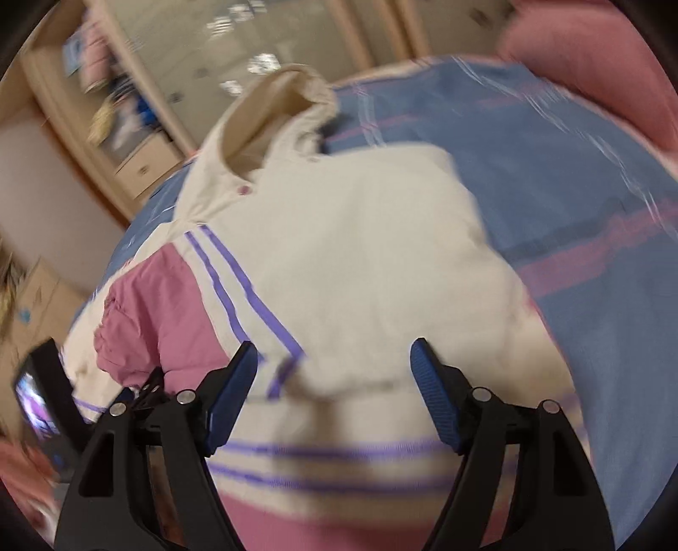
**Question:** Tell me the distance from the viewpoint to pixel <349, 392>.
A. 265mm
B. 569mm
C. 123mm
**Answer:** C.

**Question:** Which one is closer to the lens, pixel <254, 132> or pixel <309, 434>, in this image?
A. pixel <309, 434>
B. pixel <254, 132>
**Answer:** A.

**Question:** I need to know: is pixel <165, 106> over 1800mm from the camera?
A. No
B. Yes
**Answer:** A.

**Question:** Report the depth value at pixel <365, 350>.
A. 130mm
B. 265mm
C. 64mm
D. 31mm
**Answer:** A.

**Question:** Depth estimate for pixel <438, 315>, please.
A. 64mm
B. 124mm
**Answer:** B.

**Question:** Tell me the distance from the viewpoint to pixel <418, 74>.
A. 525mm
B. 1024mm
C. 269mm
D. 138mm
**Answer:** A.

**Question:** What's the distance between pixel <254, 132> and pixel <418, 74>?
A. 85mm
B. 152mm
C. 494mm
D. 275mm
**Answer:** C.

